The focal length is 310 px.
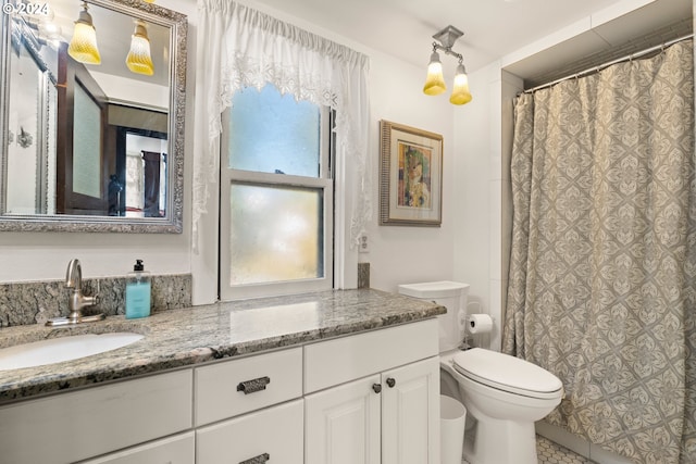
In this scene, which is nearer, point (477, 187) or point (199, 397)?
point (199, 397)

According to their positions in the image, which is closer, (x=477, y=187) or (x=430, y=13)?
(x=430, y=13)

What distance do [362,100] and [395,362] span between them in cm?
132

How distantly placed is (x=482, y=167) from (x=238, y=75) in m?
1.60

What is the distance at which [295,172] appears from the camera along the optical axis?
164 cm

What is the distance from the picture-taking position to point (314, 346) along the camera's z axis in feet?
3.37

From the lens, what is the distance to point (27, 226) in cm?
105

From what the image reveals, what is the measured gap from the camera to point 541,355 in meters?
1.84

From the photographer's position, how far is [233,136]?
148 cm

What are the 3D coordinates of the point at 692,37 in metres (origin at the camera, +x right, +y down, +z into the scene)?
(1.53, -0.86, 1.38)

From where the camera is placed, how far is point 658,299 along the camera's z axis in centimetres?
144

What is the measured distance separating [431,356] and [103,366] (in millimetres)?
1133

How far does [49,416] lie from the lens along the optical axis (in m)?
0.67

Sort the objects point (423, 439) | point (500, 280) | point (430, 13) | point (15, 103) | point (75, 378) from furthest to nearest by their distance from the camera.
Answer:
point (500, 280) → point (430, 13) → point (423, 439) → point (15, 103) → point (75, 378)

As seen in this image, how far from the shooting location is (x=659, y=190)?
1448 millimetres

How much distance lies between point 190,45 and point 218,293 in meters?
1.09

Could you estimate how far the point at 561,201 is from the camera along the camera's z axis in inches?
70.7

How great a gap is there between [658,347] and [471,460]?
3.43ft

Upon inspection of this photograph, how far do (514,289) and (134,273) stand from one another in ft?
6.59

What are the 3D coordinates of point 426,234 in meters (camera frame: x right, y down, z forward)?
(0.53, 0.01, 2.12)

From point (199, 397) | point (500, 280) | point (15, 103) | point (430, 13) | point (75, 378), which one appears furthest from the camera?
point (500, 280)

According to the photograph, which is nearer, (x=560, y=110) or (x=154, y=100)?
(x=154, y=100)

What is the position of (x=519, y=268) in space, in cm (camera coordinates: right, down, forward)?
(106, 23, 194)
